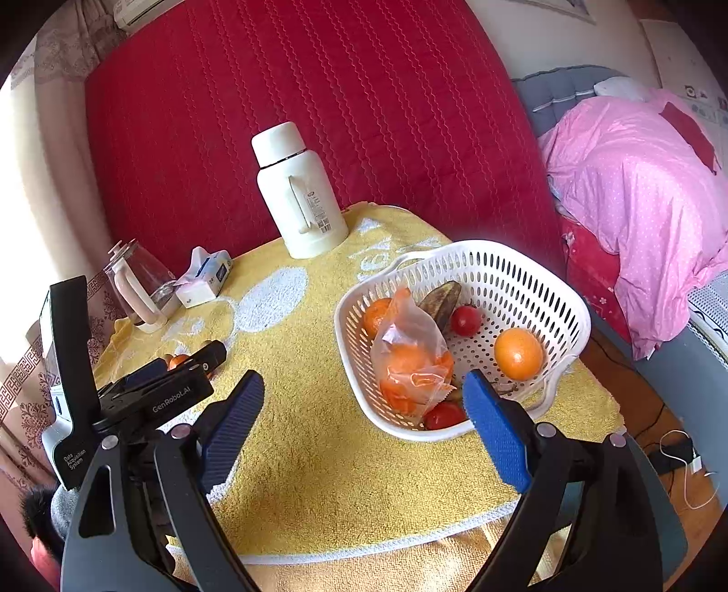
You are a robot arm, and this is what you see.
[request] For this image, determine the depth of the white basket at column 523, row 283. Report lengths in mm. Use a full sentence.
[reply] The range from the camera to the white basket at column 523, row 283 is 209 mm.
[request] For this image, determine the depth of the dark banana at column 439, row 298. Report lengths in mm. Use a full sentence.
[reply] The range from the camera to the dark banana at column 439, row 298 is 240 mm.
[request] For this image, determine the depth of the spot at column 534, row 260. Report lengths in mm. Use a full sentence.
[reply] The range from the camera to the spot at column 534, row 260 is 941 mm.
[request] For this image, determine the depth of the spot at column 144, row 269. Report lengths in mm. Use a full sentence.
[reply] The range from the camera to the spot at column 144, row 269 is 468 mm.
[request] For this image, determine the depth of the spot at column 364, row 152. Report lengths in mm. Use a full sentence.
[reply] The range from the camera to the spot at column 364, row 152 is 821 mm.
[request] For this image, determine the depth of the spot at column 316, row 213. Report lengths in mm. Use a full sentence.
[reply] The range from the camera to the spot at column 316, row 213 is 459 mm.
[request] What's the depth of the spot at column 249, row 335 in this frame, in mm? Use a full sentence.
[reply] In this image, the depth of the spot at column 249, row 335 is roughly 364 mm.
